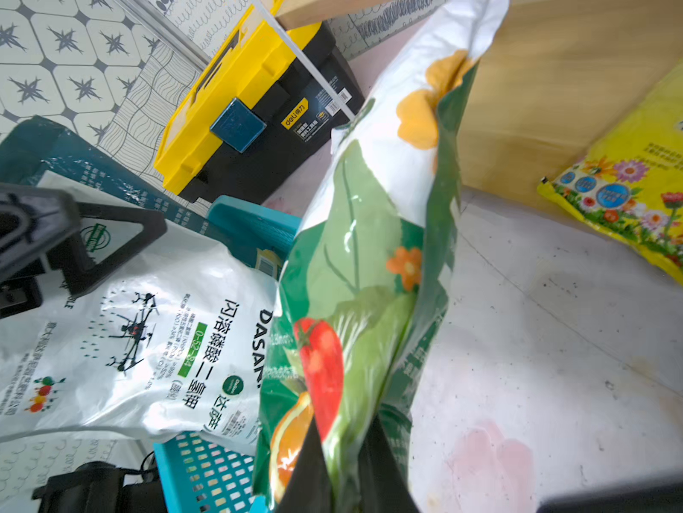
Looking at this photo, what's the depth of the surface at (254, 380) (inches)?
About 11.0 inches from the camera.

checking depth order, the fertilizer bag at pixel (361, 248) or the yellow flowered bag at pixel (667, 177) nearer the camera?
The fertilizer bag is nearer.

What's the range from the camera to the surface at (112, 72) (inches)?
Estimated at 23.4 inches.

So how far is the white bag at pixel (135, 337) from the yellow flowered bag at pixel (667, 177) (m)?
Around 0.398 metres.

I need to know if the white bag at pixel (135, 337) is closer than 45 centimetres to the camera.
yes

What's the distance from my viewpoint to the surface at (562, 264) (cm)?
Around 22.3 centimetres.

